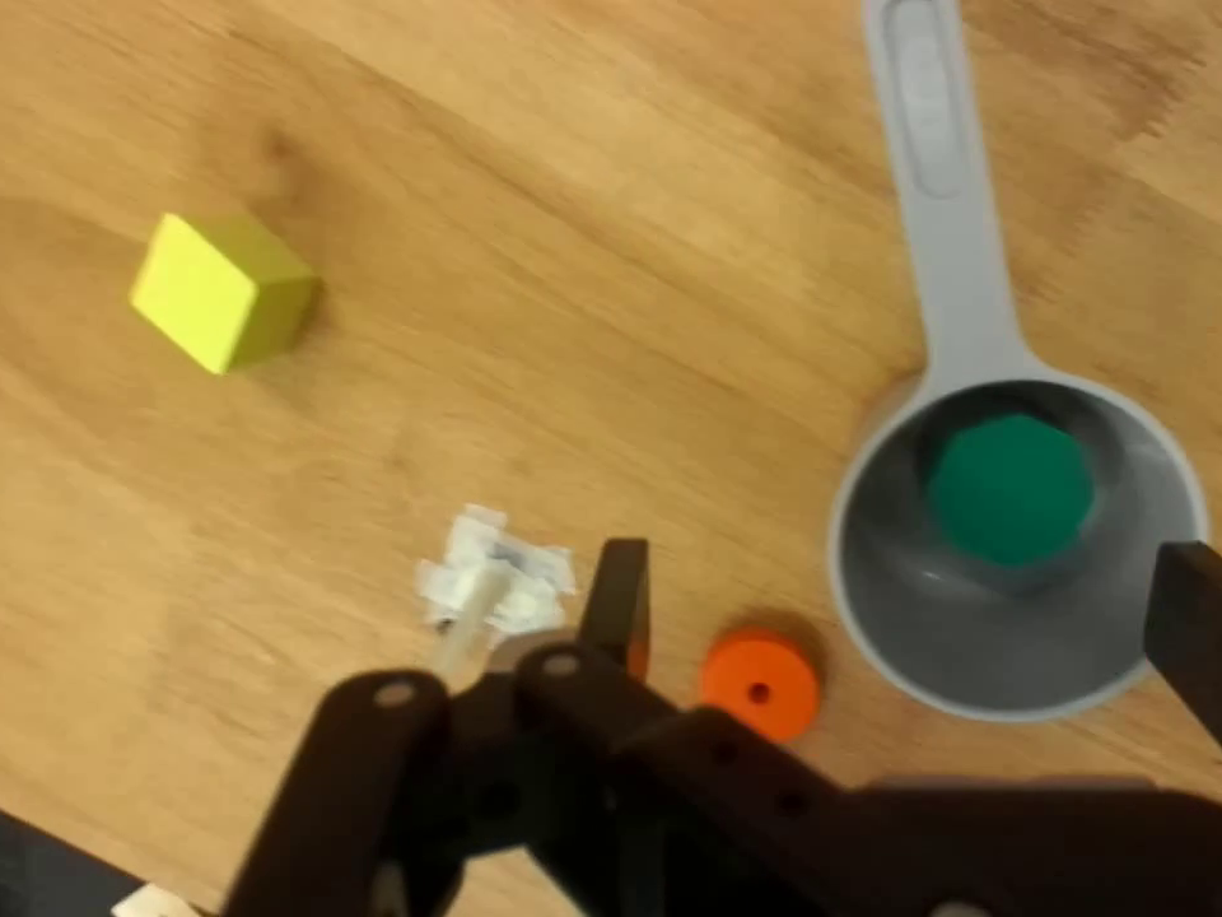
<question>Looking at this photo, what's the depth of the green block? Roughly is fine.</question>
<answer>Around 23 cm.</answer>
<question>To grasp the green block, what opening width is needed? Roughly is fine.</question>
<answer>Around 4 cm.</answer>
